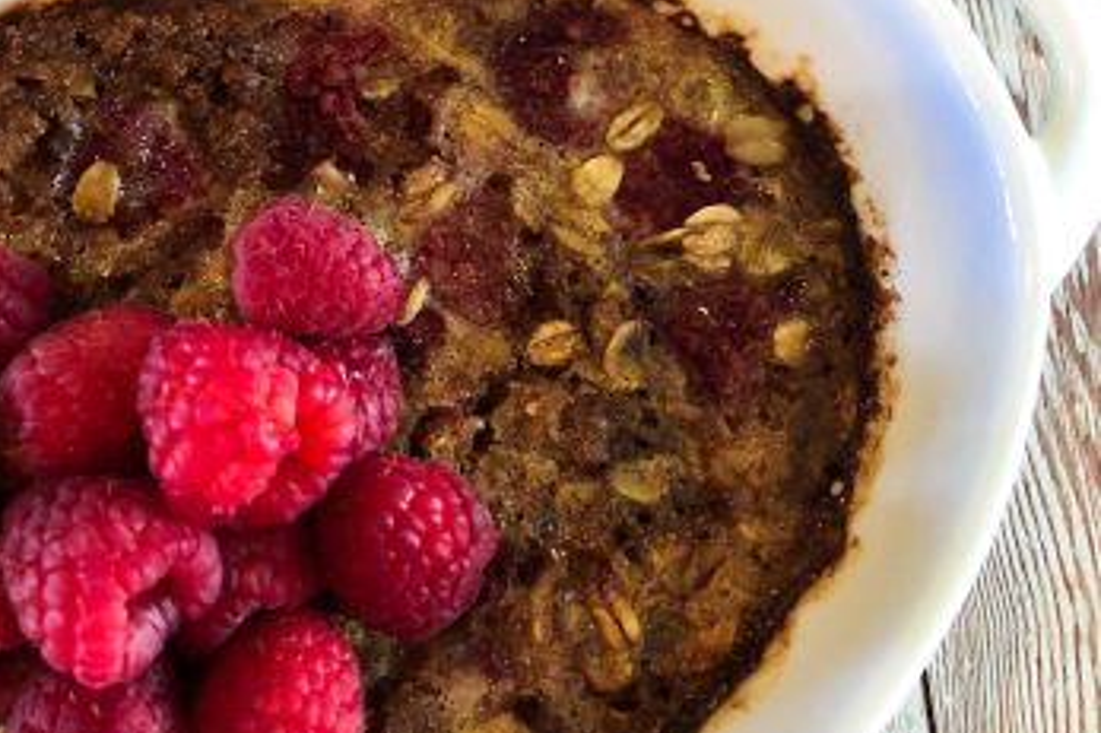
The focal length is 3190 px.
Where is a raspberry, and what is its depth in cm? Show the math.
Location: (242, 423)
Endpoints: (144, 369), (337, 474)
Size in the image = sqrt((337 - 144)^2 + (474 - 369)^2) = 220 px
Physical size ≈ 2.2 cm
Depth = focal length * physical size / size in the image = 3190 * 2.2 / 220 = 31.9 cm
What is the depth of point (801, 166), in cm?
37.1
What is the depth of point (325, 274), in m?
0.332
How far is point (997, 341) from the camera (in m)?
0.355
